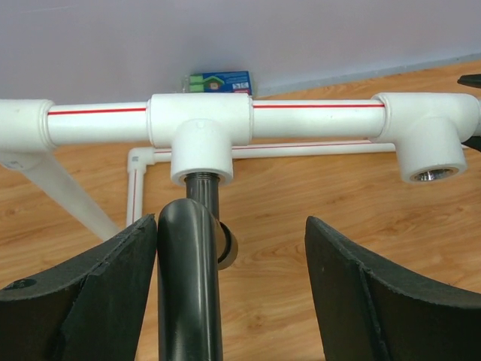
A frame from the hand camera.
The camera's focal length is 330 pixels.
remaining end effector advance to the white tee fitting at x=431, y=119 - 79 millimeters
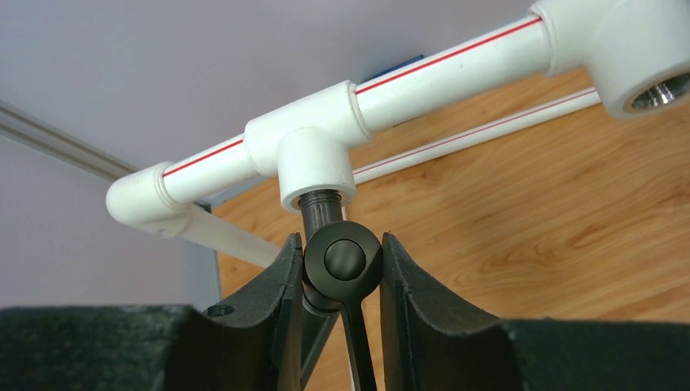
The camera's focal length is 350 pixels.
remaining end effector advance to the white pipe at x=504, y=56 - 65 millimeters
